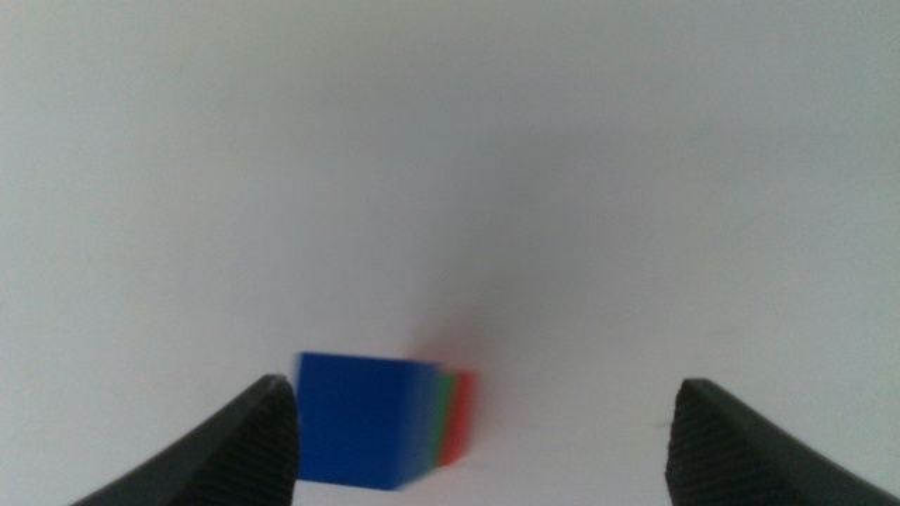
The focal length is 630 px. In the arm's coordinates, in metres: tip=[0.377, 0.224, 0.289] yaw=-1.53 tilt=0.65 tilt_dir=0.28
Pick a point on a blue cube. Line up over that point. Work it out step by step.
Blue cube: pixel (367, 412)
Spot straight below the gripper: (543, 435)
Gap right in the image ~ -0.067 m
Gap up in the image ~ 0.008 m
Image right, in the arm's axes = (cos(yaw), sin(yaw)) = (cos(-1.53), sin(-1.53)) = (0.041, -0.999)
Image up, in the arm's axes = (-sin(yaw), cos(yaw)) = (0.999, 0.041)
Move = gap right * image right + gap up * image up = -0.067 * (0.041, -0.999) + 0.008 * (0.999, 0.041) = (0.005, 0.067) m
Target = tip + move = (0.377, 0.224) + (0.005, 0.067) = (0.382, 0.291) m
Distance to move = sqrt(0.005**2 + 0.067**2) = 0.067 m
Already lined up (within 0.02 m)? 0.067 >= 0.02, so no
